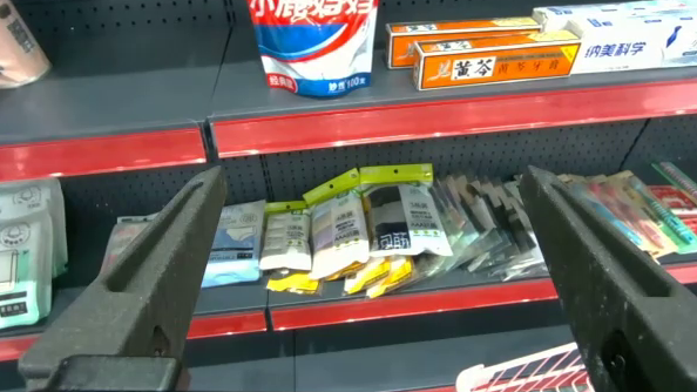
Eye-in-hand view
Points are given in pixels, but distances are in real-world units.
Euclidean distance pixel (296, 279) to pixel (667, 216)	85.0 cm
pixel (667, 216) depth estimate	90.6 cm
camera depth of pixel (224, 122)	41.5 cm
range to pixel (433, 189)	85.6 cm
